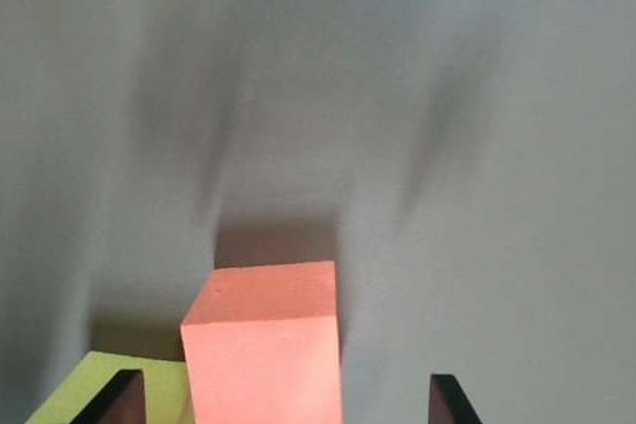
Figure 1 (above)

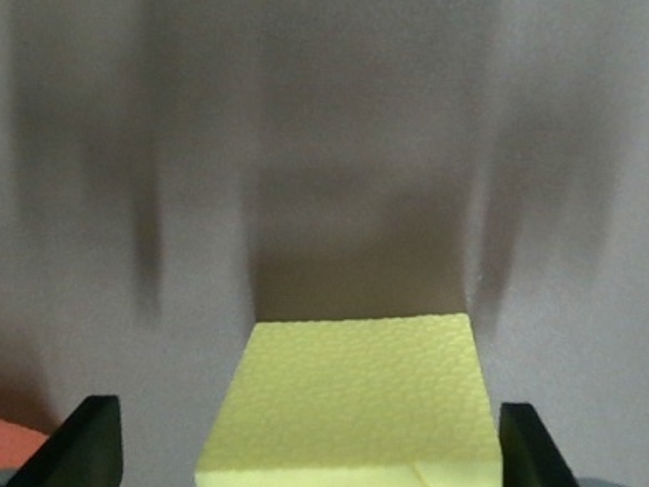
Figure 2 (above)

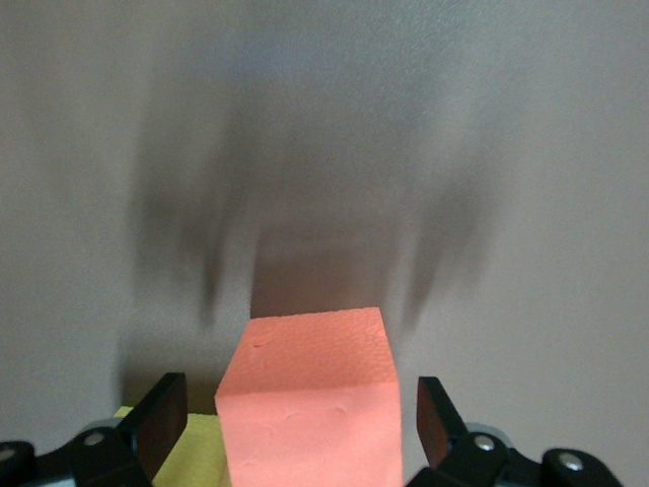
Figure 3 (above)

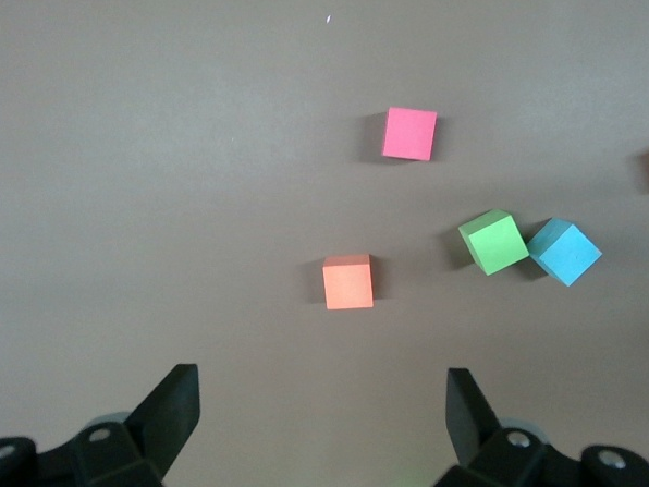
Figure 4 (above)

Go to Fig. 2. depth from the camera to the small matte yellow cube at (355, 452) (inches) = 4.9
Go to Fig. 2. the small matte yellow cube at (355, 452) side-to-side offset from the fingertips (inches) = right: 0.4
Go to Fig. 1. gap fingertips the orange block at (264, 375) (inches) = 0.8
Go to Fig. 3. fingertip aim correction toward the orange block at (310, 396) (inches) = right: 0.2, up: 0.8
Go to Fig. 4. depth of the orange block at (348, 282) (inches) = 22.1
